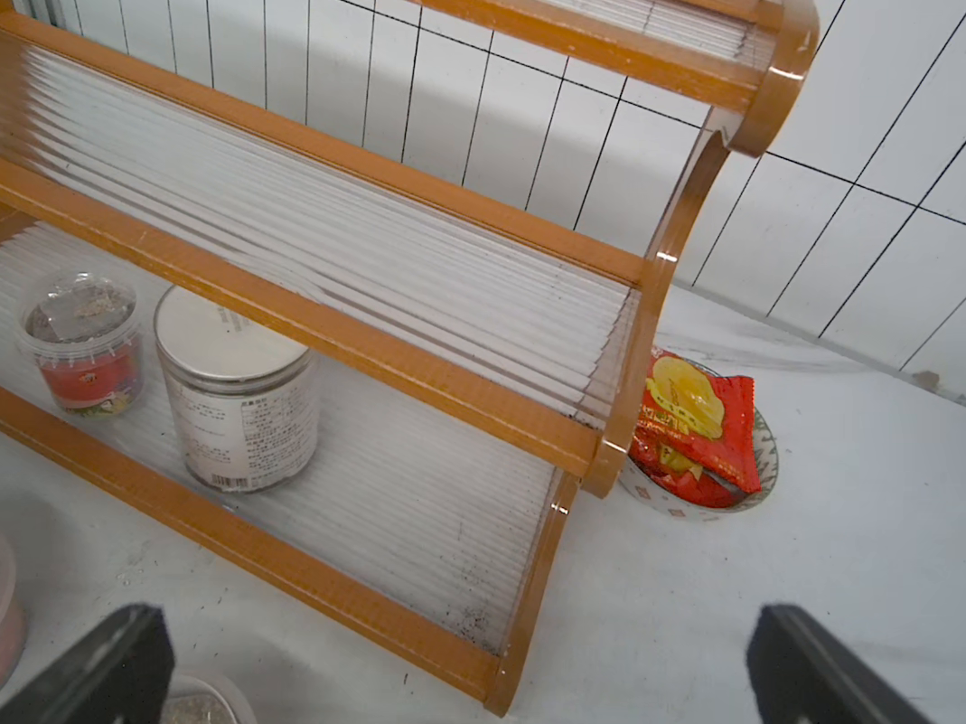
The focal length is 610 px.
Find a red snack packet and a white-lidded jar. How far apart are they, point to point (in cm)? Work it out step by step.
Red snack packet: at (697, 409), depth ~ 41.9 cm
White-lidded jar: at (239, 375), depth ~ 30.0 cm
Offset in the image plane ~ 27.5 cm
Depth offset = 41.9 - 30.0 = 11.9 cm
Total distance = sqrt(offset in the image plane**2 + depth offset**2) = sqrt(27.5**2 + 11.9**2) = 30.0 cm
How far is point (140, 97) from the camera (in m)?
0.386
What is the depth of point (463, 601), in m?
0.355
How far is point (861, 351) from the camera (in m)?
0.592
